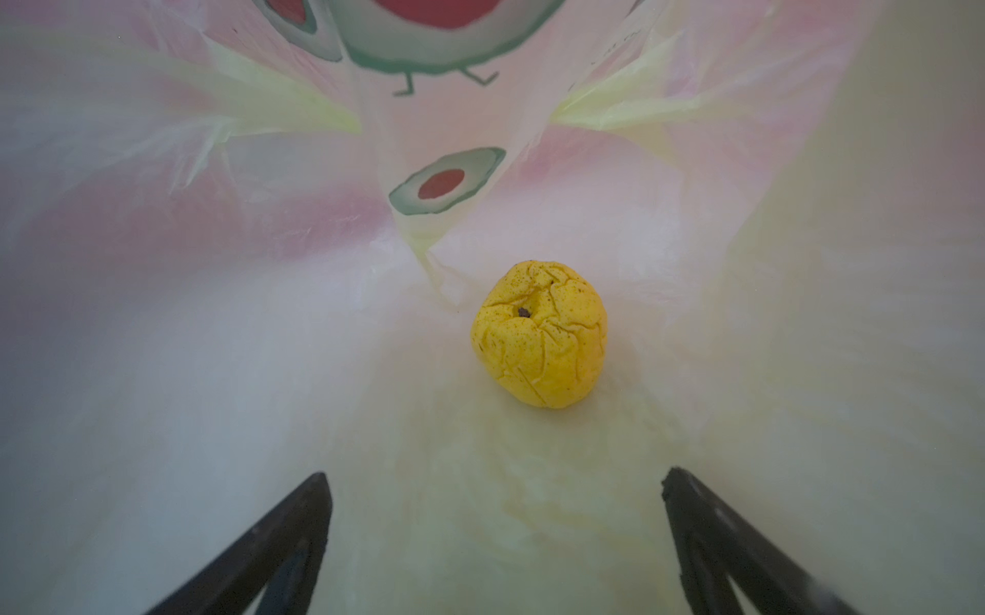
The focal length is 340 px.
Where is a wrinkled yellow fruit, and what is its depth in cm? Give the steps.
Position in the image: (538, 327)
Edge pixels: (491, 291), (598, 376)
Apparent size = sqrt((598 - 491)**2 + (376 - 291)**2) = 137 px
Physical size ~ 7.0 cm
Distance = focal length * physical size / apparent size = 340 * 7.0 / 137 = 17.4 cm
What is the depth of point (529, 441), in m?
0.179
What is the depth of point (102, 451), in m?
0.202
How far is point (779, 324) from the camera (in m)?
0.229
